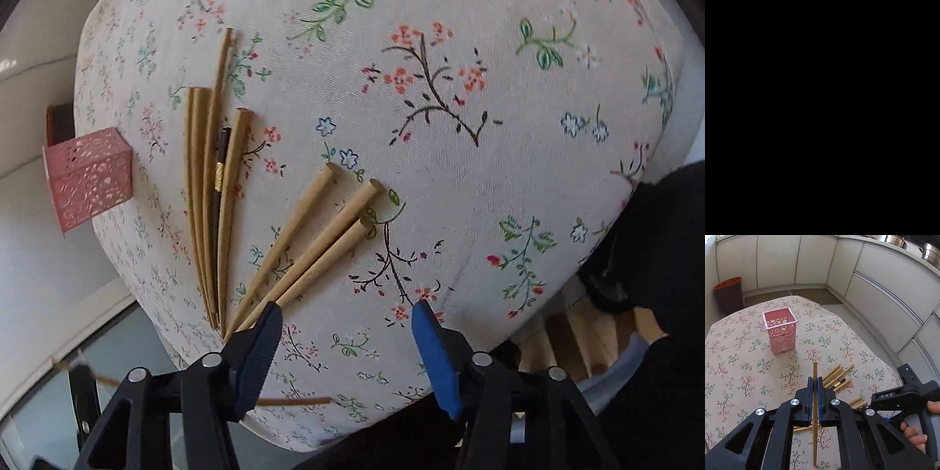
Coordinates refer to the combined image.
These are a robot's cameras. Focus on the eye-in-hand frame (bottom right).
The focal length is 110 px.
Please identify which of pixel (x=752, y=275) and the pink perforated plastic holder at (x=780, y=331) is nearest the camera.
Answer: pink perforated plastic holder at (x=780, y=331)
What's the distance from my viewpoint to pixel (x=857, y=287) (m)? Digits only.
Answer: 0.835
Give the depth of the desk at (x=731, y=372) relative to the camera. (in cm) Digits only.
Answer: 22.7
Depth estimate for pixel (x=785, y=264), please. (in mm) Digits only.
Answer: 790
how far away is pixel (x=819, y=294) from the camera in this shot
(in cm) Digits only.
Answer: 114.0
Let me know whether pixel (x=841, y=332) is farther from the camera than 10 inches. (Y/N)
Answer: Y.
